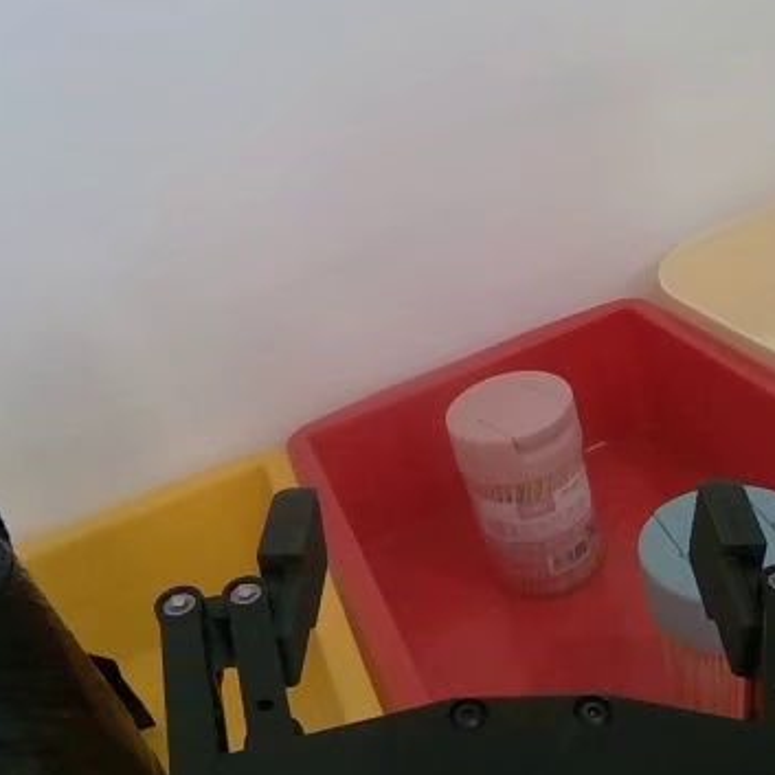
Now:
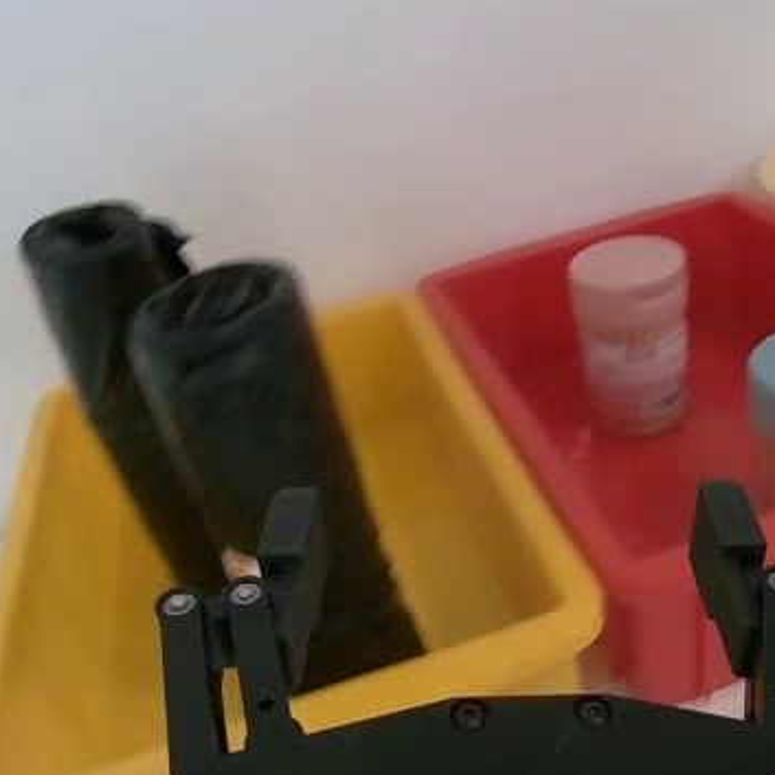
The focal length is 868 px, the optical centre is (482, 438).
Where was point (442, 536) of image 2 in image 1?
hidden
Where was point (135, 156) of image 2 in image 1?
out of view
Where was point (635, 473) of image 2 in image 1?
[545, 642]
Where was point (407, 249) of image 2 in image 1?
[274, 400]
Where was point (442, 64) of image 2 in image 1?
[288, 200]
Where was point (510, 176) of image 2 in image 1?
[383, 308]
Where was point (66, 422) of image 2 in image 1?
out of view
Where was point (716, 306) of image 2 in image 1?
[631, 421]
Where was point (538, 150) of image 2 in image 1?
[412, 277]
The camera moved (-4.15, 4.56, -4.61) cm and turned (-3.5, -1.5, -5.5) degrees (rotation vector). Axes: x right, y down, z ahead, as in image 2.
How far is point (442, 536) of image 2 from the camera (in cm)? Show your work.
Same point in image 1: hidden, so can't triangulate
Depth ≈ 36.3 cm
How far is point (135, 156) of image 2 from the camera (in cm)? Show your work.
Same point in image 1: out of view, so can't triangulate
Depth ≈ 36.5 cm
